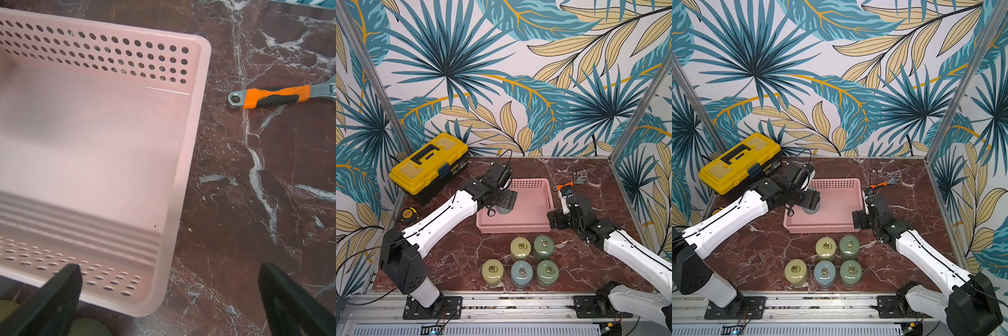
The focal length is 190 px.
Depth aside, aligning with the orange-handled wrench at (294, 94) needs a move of 0.176 m to the right and 0.052 m up.
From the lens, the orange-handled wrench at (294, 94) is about 0.268 m away.
